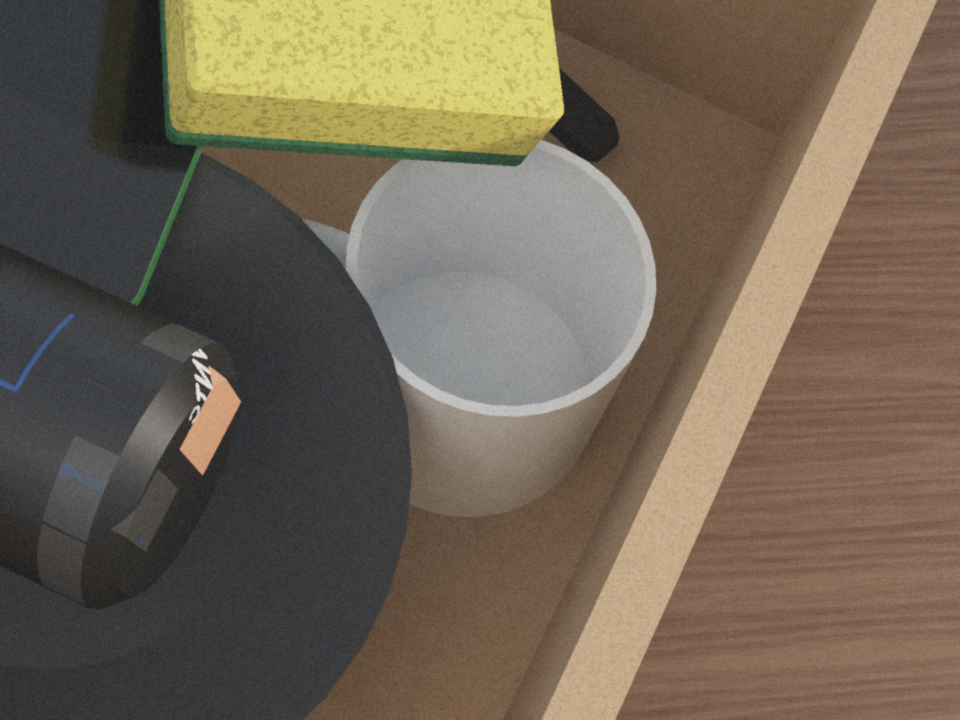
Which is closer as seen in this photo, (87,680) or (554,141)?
(87,680)

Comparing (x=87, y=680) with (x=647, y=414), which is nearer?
(x=87, y=680)

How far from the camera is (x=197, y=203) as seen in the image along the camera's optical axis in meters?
0.466

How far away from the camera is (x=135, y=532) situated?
14.35 inches

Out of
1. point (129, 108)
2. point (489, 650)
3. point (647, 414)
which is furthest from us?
point (647, 414)

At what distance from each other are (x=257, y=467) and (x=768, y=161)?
239mm

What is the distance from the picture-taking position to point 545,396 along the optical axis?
56.0 cm

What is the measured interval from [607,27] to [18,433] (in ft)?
1.033

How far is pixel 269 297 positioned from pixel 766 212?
0.136 metres

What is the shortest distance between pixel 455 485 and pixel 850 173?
0.536 feet

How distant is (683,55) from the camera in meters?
0.599

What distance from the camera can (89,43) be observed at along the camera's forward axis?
0.446 metres

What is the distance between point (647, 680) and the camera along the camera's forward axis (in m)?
0.536

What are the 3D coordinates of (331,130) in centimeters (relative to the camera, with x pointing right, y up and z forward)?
(-3.8, 5.8, 43.8)

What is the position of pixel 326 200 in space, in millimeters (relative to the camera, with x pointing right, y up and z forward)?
(-52, 54, 582)

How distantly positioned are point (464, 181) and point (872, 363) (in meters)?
0.167

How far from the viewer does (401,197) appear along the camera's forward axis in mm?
502

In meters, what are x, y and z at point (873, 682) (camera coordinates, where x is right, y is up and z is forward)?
(0.125, -0.102, 0.545)

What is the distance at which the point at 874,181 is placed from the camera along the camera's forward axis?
2.021 ft

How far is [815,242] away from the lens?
407 mm

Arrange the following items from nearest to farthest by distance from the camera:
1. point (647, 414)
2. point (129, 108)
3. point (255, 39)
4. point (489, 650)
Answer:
point (255, 39), point (129, 108), point (489, 650), point (647, 414)
